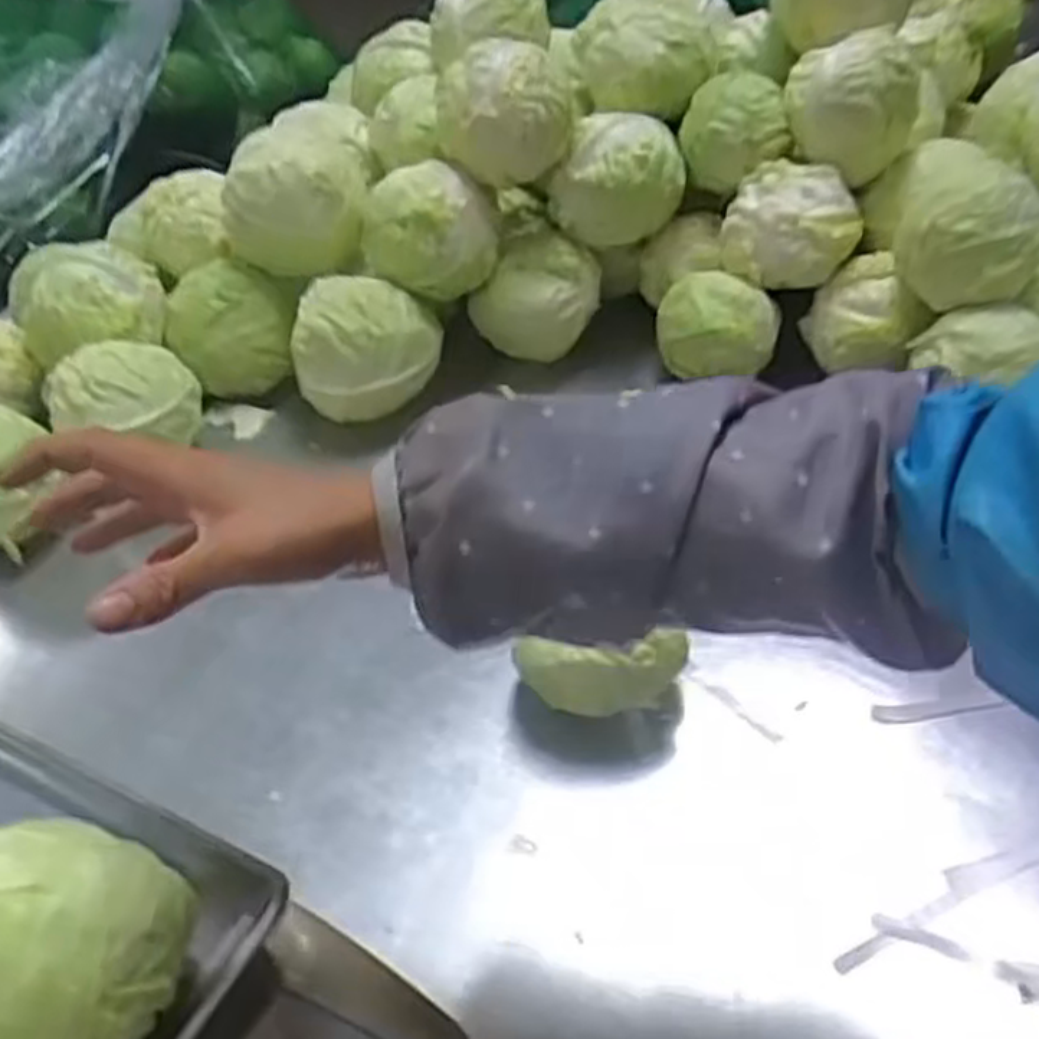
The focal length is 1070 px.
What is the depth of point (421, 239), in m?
0.891
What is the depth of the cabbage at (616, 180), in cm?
96.2
